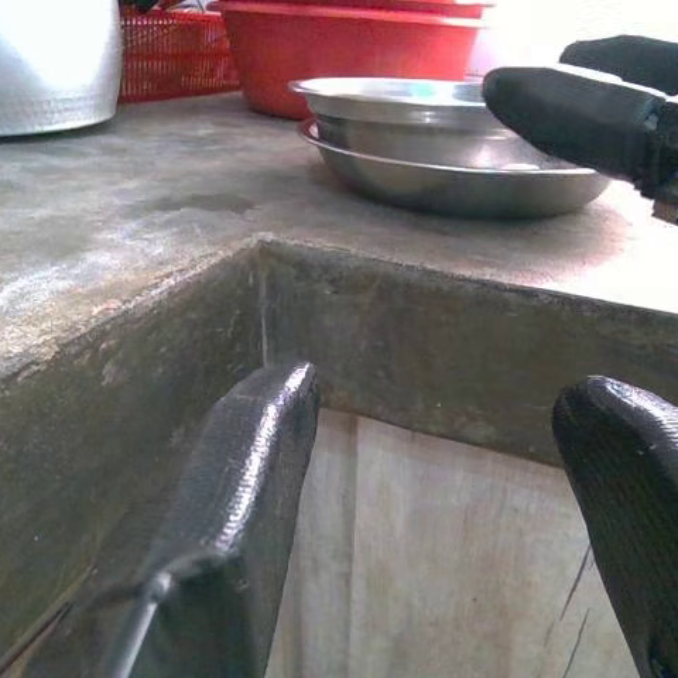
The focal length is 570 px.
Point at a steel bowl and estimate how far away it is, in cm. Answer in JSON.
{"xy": [523, 191], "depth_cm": 25.6}
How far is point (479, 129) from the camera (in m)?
0.26
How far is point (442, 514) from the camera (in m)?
0.31
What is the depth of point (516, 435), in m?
0.24
